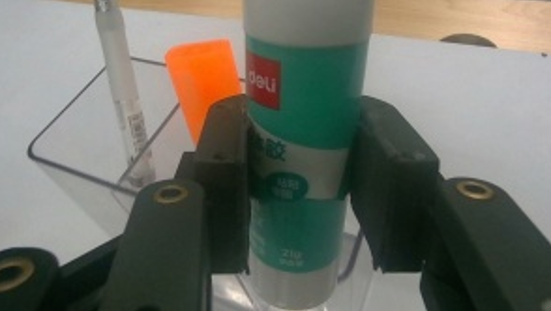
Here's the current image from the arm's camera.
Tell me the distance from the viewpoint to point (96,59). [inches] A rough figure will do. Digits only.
14
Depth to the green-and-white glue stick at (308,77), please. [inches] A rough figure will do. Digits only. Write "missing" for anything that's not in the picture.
3
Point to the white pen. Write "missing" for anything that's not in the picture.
(117,77)
